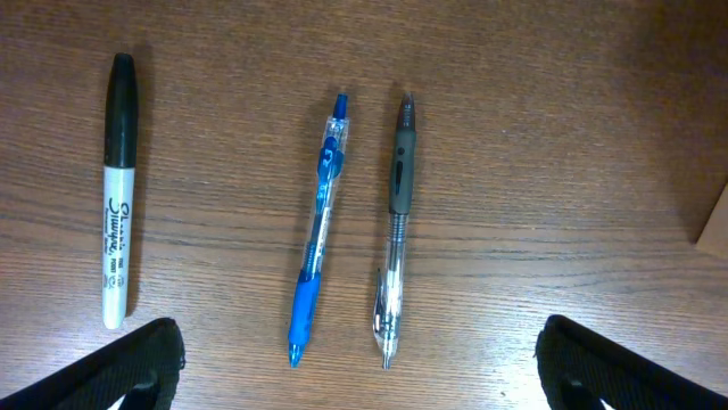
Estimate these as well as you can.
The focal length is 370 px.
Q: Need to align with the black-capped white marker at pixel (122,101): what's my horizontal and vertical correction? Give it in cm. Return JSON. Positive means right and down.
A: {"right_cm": -11, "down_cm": -4}
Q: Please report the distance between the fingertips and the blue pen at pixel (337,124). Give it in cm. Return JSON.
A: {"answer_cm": 10}
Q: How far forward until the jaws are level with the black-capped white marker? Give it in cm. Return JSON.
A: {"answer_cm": 10}
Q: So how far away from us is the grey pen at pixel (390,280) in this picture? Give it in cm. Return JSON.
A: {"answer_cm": 19}
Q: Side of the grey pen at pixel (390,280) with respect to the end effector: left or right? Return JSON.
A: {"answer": "right"}
